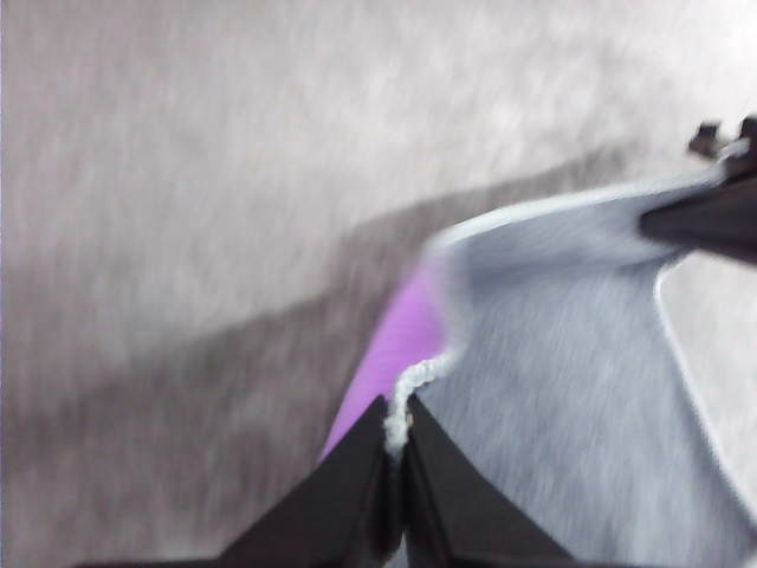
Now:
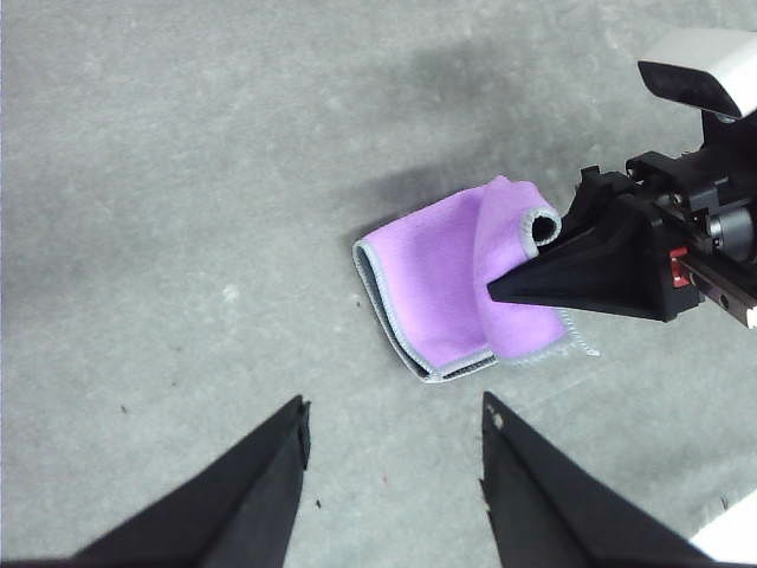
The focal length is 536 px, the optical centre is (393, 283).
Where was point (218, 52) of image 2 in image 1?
out of view
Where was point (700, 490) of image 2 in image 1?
out of view
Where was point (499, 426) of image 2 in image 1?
on the gripper
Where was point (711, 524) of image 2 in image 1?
out of view
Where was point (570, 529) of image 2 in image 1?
on the gripper
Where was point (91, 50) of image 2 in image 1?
out of view
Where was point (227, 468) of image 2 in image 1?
on the gripper
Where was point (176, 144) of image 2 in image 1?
out of view
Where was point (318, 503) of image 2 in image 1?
out of view
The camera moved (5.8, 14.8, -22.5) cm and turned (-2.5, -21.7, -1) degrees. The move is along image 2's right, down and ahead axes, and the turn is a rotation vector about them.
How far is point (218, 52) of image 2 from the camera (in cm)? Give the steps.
Same point in image 1: out of view, so can't triangulate
Estimated depth ≈ 34.5 cm
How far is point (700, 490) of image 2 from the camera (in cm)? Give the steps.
Same point in image 1: out of view, so can't triangulate
Estimated depth ≈ 41.9 cm
